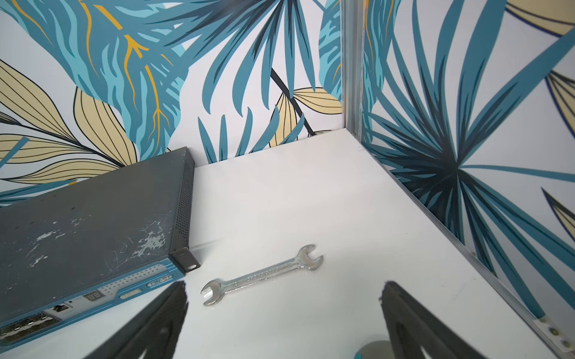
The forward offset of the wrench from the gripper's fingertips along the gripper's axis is 0.099 m.
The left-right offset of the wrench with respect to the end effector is 0.077 m to the left.
